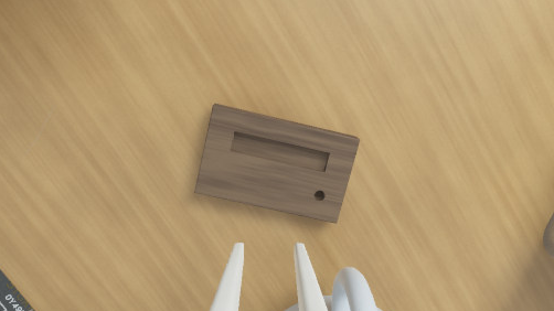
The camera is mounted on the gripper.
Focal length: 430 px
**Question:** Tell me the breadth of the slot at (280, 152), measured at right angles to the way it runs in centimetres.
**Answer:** 1

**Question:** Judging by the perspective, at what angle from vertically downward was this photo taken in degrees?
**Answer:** 12

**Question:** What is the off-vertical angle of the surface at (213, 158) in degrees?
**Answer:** 90

